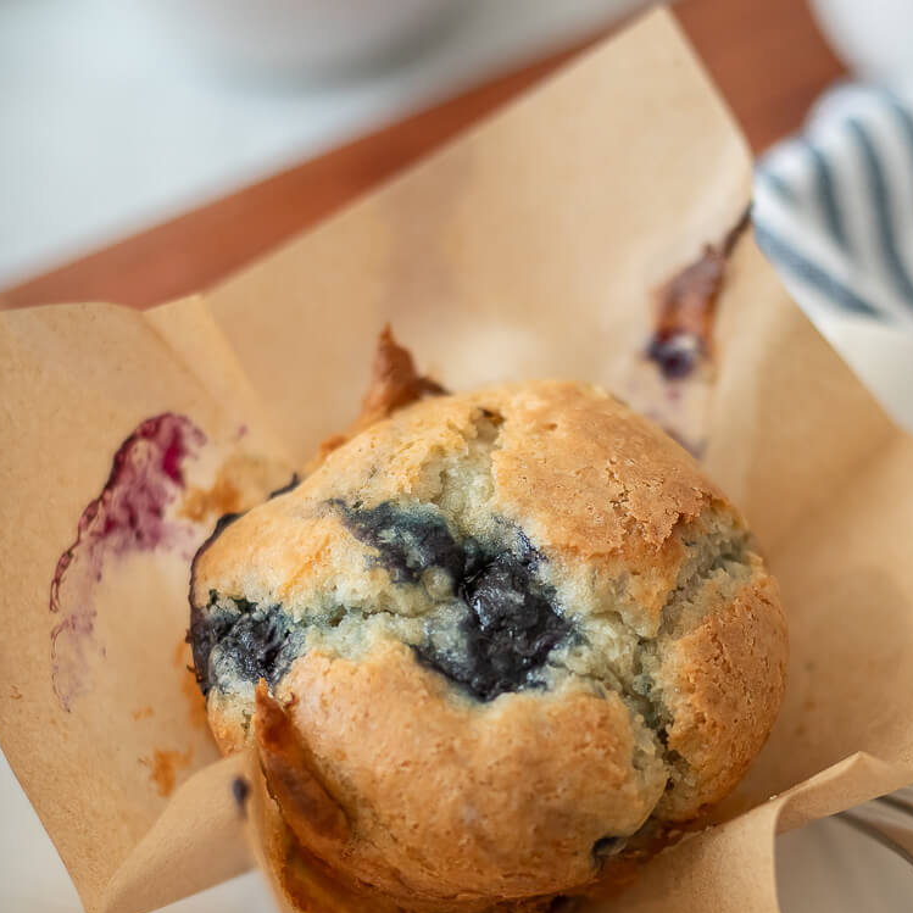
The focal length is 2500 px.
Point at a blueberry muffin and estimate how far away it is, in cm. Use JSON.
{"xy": [488, 645], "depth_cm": 28.3}
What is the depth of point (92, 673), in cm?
29.1
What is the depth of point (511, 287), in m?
0.329
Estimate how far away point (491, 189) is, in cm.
32.6
